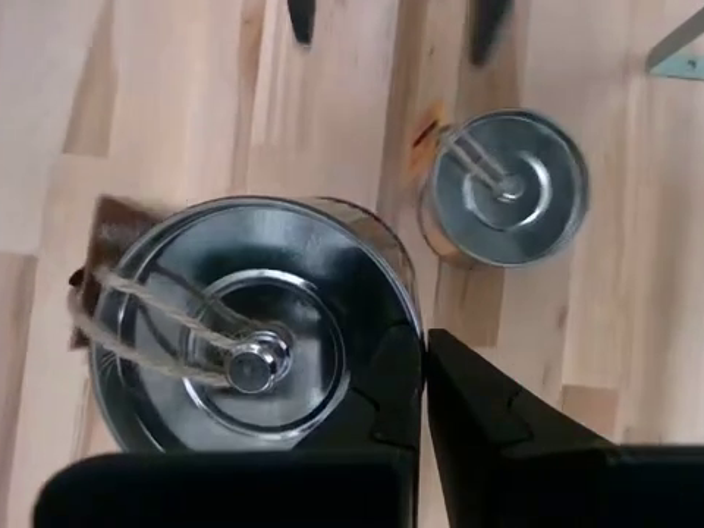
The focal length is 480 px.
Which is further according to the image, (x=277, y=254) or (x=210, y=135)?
(x=210, y=135)

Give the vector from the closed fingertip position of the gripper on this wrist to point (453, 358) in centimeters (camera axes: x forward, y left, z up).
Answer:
(-2.3, -0.1, 0.2)

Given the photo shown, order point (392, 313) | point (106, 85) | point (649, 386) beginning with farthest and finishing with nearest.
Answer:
1. point (106, 85)
2. point (649, 386)
3. point (392, 313)

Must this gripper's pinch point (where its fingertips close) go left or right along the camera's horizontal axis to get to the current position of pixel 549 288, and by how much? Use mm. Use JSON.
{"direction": "right", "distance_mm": 110}

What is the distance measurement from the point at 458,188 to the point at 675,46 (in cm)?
17.2

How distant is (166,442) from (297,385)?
3.5 centimetres

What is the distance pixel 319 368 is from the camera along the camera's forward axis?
11.7 cm

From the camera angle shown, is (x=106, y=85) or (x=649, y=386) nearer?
(x=649, y=386)

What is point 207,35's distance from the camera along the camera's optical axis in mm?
323

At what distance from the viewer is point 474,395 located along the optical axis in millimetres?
71

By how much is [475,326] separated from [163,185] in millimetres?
225

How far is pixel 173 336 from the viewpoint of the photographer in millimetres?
116

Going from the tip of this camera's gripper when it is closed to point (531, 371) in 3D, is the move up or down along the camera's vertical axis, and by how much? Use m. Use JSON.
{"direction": "down", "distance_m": 0.051}

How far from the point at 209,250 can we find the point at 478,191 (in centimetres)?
14.4

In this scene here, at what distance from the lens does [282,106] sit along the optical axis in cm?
31.7

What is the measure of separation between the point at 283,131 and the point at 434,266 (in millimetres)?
133

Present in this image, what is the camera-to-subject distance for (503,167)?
0.219 m

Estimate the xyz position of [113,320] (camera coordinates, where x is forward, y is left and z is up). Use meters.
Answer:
(0.113, 0.055, -0.013)

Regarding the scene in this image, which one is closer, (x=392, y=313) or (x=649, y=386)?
(x=392, y=313)

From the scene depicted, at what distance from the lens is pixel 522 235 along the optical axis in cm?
21.8

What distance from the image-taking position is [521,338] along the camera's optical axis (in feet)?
0.982

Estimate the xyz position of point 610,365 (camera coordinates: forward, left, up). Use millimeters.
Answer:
(294, -167, -66)

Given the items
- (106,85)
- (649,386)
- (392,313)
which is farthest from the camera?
(106,85)

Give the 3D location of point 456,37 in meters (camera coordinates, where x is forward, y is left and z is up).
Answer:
(0.309, -0.070, 0.150)

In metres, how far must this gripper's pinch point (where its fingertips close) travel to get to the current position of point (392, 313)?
0.011

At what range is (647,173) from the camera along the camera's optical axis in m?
0.296

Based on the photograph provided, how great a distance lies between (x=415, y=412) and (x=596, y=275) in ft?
0.902
